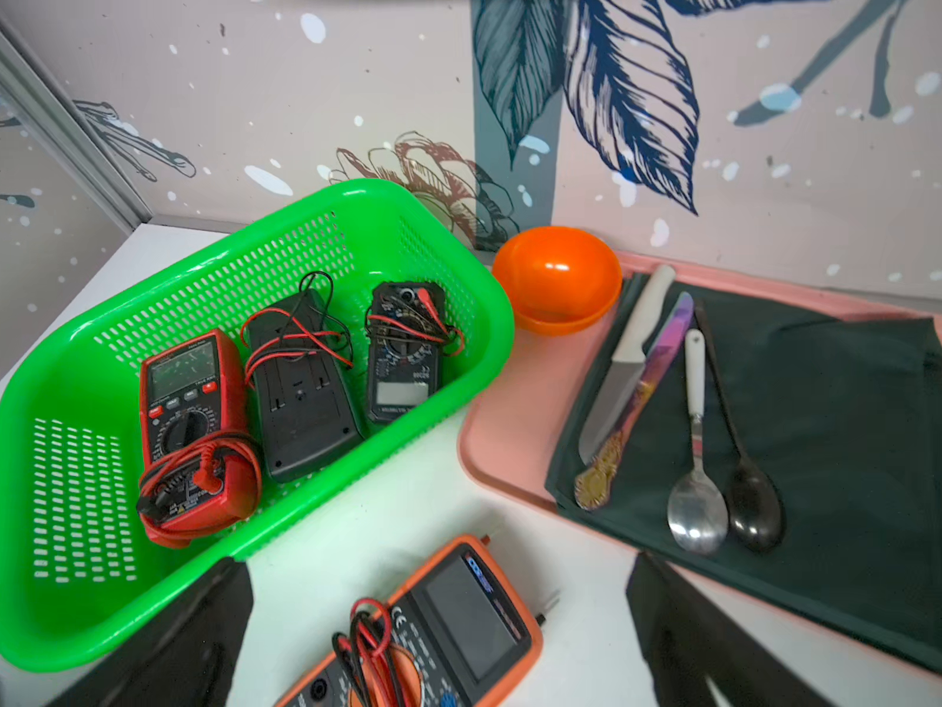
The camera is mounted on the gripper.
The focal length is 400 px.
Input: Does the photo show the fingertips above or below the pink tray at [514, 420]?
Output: below
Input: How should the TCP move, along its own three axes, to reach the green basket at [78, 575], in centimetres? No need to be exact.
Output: left: 25 centimetres, down: 17 centimetres and forward: 12 centimetres
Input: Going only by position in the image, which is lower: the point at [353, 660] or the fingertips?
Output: the point at [353, 660]
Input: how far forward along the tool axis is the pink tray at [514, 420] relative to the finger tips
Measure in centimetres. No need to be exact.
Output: 22 centimetres
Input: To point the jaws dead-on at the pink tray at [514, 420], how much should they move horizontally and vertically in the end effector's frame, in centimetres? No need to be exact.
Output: right: 7 centimetres and down: 12 centimetres
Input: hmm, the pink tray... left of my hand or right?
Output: right
